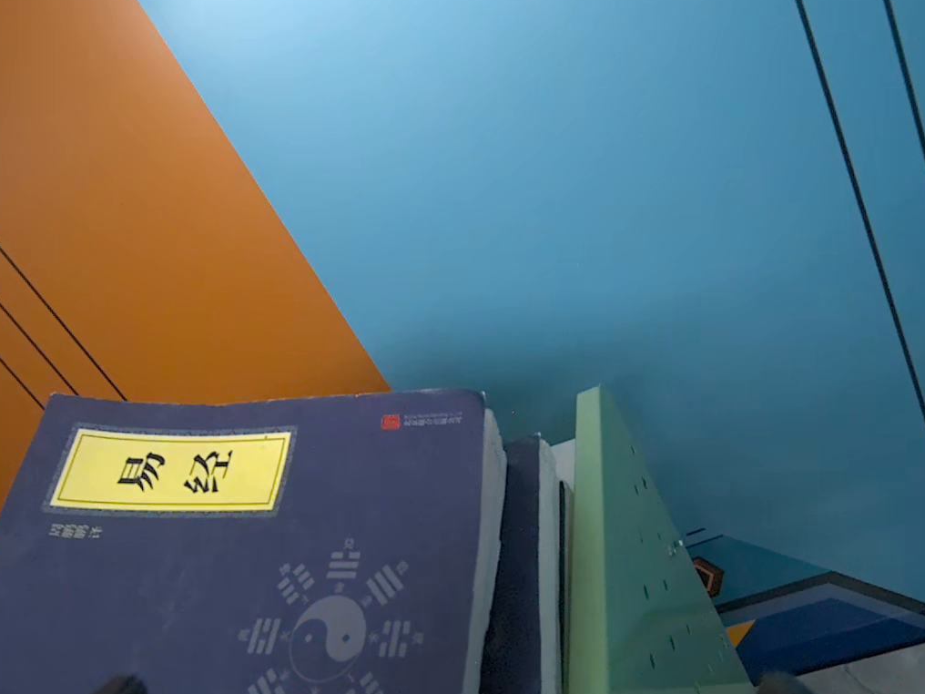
The real width of the yellow label is roughly 2.9cm.
The estimated length of the yellow label is 9.0cm.
The blue book located at [252, 552] lies at roughly 21.4cm from the camera.
